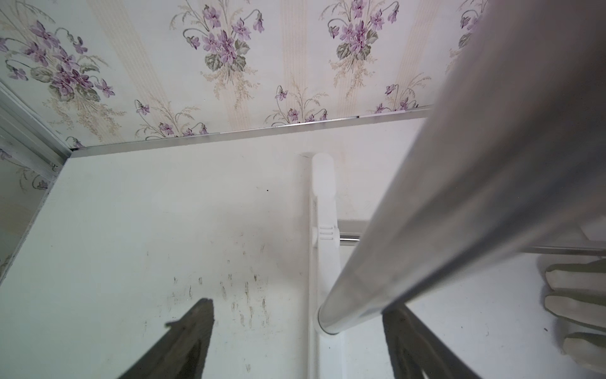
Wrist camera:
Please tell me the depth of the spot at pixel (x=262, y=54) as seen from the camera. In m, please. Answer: 0.332m.
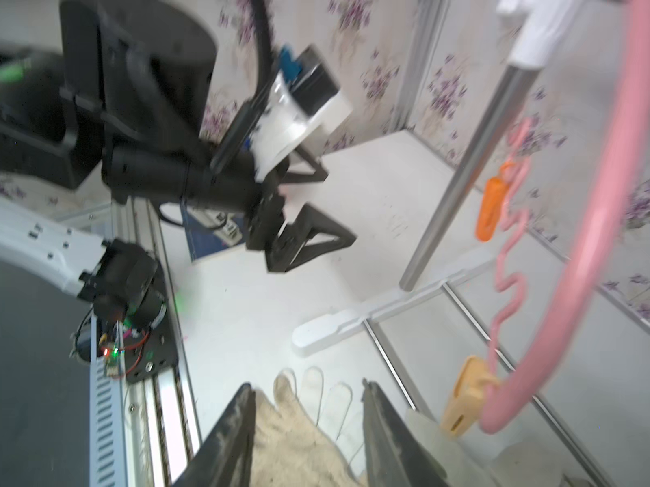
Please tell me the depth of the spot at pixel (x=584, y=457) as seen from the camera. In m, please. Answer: 0.387m.
